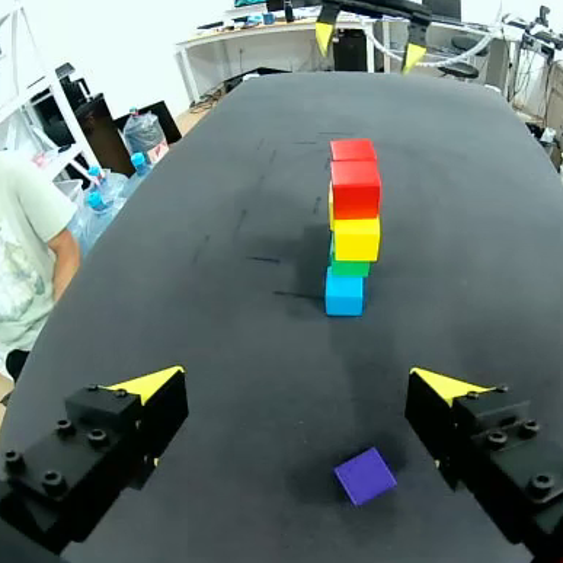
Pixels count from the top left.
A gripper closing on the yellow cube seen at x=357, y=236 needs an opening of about 3.0 centimetres.
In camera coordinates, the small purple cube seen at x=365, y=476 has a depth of 15.4 centimetres.
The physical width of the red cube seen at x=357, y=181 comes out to 3.0 centimetres.
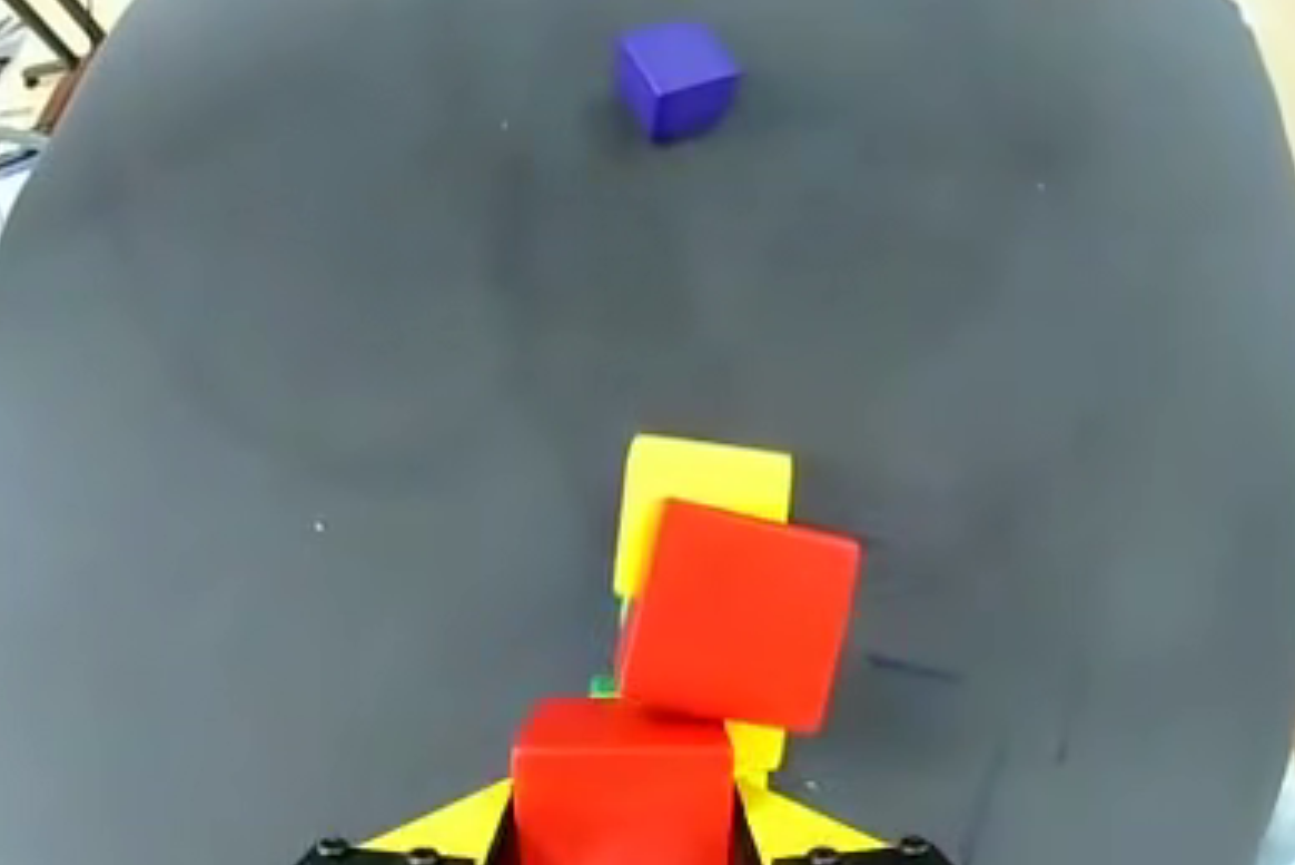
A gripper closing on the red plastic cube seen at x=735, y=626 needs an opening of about 3.0 centimetres.
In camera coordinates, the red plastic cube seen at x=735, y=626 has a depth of 9.8 centimetres.
